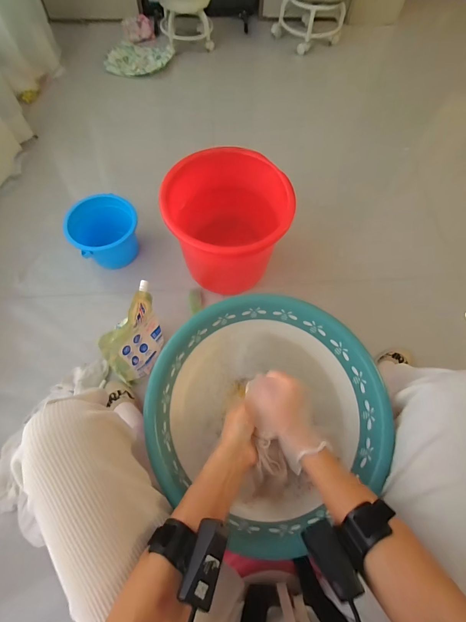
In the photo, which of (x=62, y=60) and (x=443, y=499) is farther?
(x=62, y=60)

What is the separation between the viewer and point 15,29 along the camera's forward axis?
1251mm

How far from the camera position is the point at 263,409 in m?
0.44

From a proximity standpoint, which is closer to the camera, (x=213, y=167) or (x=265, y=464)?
(x=265, y=464)

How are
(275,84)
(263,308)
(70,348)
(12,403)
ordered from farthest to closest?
(275,84), (70,348), (12,403), (263,308)

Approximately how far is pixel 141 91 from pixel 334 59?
107.2 cm

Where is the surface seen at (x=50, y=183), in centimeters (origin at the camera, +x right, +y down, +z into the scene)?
(-81.8, -57.2, 136.9)

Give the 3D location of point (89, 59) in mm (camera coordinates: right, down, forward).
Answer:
(-704, -1234, 1496)

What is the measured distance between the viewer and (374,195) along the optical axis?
1.60 metres

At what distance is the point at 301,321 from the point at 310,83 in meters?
1.73

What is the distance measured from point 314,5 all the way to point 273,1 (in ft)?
1.17

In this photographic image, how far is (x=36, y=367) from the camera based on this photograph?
0.97 metres

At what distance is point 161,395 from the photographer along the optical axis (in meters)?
0.47

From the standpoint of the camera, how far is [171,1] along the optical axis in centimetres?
147.8

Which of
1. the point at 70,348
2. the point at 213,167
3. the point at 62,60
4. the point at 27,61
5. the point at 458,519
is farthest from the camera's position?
the point at 62,60

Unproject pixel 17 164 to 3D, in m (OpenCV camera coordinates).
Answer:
(-0.842, -0.572, 1.193)

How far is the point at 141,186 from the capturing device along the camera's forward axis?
1.85 meters

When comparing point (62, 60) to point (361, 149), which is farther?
point (361, 149)

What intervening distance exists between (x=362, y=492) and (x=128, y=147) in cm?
192.8

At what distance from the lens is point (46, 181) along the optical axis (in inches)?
53.00

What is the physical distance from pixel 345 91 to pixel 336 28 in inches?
12.18

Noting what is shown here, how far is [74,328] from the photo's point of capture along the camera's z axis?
106.4 cm

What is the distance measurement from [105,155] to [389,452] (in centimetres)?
188.0
